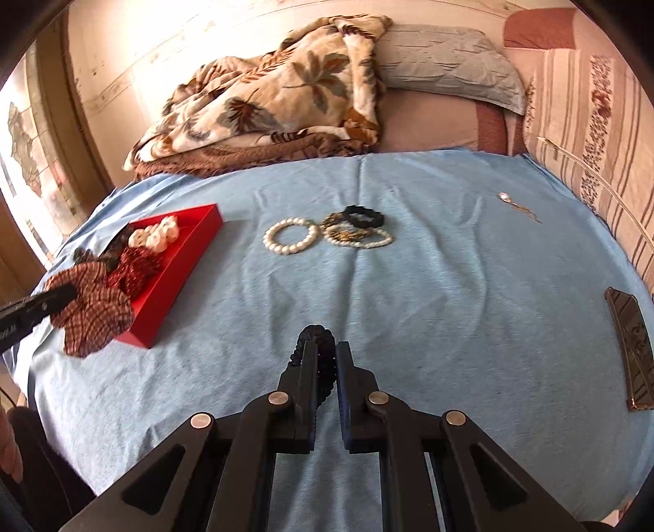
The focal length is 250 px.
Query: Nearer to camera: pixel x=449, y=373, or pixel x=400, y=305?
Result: pixel x=449, y=373
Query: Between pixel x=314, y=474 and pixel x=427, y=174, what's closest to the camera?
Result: pixel x=314, y=474
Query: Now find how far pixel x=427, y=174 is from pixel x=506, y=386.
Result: 36.6 cm
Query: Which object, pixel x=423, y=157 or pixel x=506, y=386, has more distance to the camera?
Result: pixel x=423, y=157
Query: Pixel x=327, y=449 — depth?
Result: 13.7 cm
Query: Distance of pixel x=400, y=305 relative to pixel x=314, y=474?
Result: 15.4 cm
